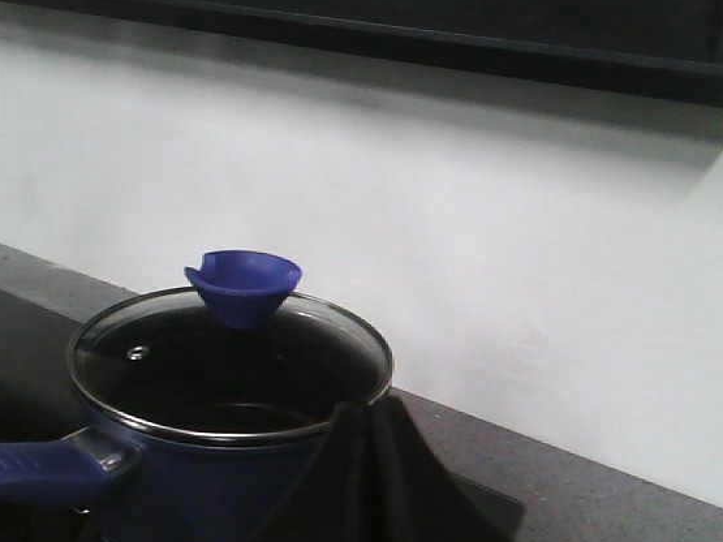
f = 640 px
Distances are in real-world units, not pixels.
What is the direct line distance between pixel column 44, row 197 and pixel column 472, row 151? 20.9 inches.
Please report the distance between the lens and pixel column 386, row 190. 22.5 inches.
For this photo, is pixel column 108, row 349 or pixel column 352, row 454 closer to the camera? Pixel column 352, row 454.
